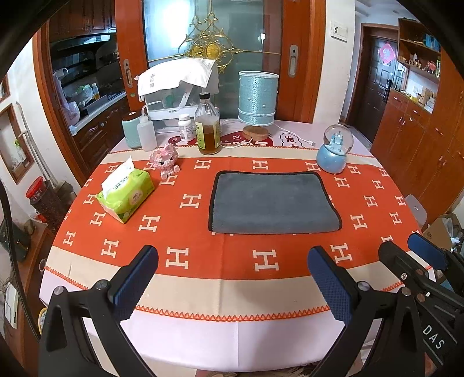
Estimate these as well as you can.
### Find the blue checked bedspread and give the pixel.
There isn't a blue checked bedspread in this view.

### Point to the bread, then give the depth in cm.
The camera can't see the bread from here.

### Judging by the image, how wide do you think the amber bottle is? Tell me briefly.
7.3 cm

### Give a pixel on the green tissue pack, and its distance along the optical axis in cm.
(126, 194), 36.4 cm

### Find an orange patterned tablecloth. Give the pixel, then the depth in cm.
(185, 261), 32.3 cm

